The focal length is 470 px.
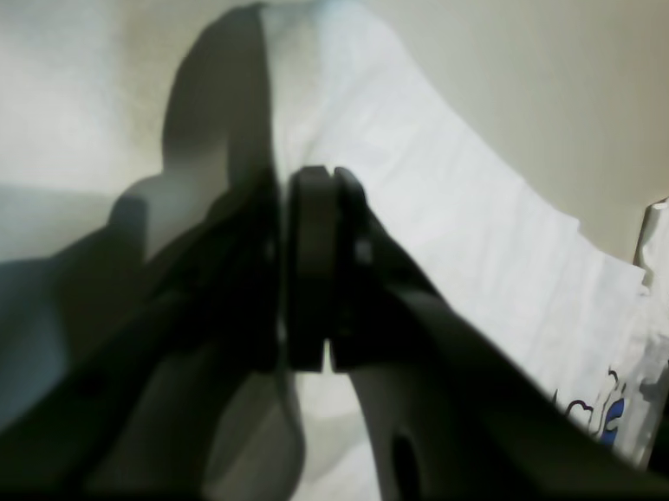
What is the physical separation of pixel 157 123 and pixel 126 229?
0.077ft

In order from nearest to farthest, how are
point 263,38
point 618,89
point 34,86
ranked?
1. point 34,86
2. point 263,38
3. point 618,89

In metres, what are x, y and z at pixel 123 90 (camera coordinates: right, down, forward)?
(-0.042, -0.032, 0.091)

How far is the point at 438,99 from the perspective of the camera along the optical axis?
0.165m

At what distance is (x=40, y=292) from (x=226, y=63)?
0.063m

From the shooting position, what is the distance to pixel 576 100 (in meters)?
0.256

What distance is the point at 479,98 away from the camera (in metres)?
0.186

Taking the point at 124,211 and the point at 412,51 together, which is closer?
the point at 124,211

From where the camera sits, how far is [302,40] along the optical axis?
4.72 inches

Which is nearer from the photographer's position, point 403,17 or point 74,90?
point 74,90

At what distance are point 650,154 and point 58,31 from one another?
423 mm

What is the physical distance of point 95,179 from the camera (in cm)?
9.0

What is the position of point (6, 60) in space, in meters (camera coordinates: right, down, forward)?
(-0.056, -0.033, 0.076)

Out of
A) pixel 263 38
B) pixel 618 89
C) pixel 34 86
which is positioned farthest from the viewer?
pixel 618 89

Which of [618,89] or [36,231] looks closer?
[36,231]

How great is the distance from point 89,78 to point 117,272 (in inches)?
1.54

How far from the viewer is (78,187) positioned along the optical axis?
3.47 inches

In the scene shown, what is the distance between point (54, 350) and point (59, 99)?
48 mm

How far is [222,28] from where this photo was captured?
0.342 feet

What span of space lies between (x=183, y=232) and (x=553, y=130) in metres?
0.206

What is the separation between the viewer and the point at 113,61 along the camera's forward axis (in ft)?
0.292

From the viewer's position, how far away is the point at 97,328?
3.77 inches

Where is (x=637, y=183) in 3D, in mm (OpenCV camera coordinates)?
(227, -50, 363)
